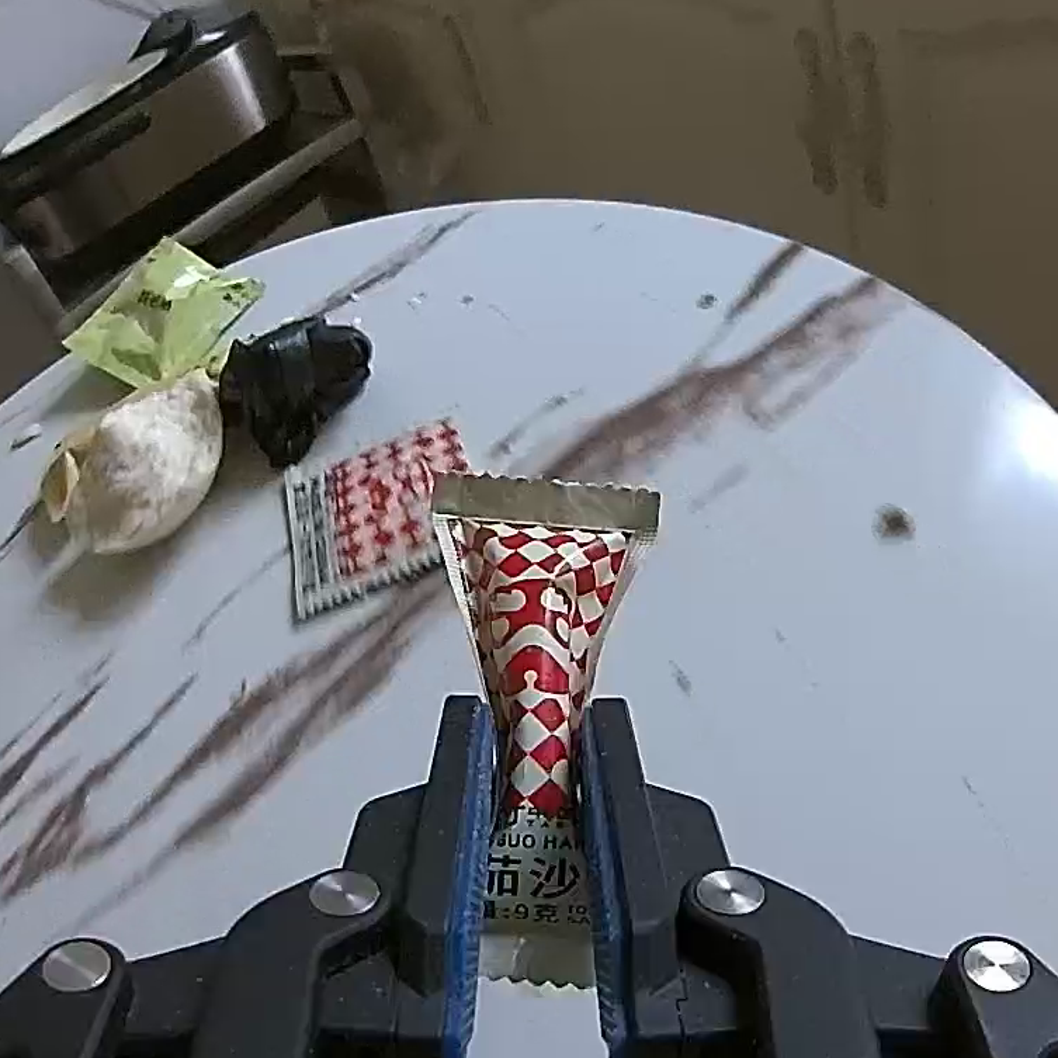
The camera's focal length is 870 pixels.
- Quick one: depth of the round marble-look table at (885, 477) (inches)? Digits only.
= 8.4
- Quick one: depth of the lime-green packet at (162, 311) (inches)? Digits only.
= 14.8
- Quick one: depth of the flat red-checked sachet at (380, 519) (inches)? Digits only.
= 10.1
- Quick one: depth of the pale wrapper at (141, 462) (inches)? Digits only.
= 10.7
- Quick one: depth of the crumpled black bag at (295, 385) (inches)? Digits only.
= 11.3
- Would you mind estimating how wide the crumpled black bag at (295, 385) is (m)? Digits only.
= 0.048
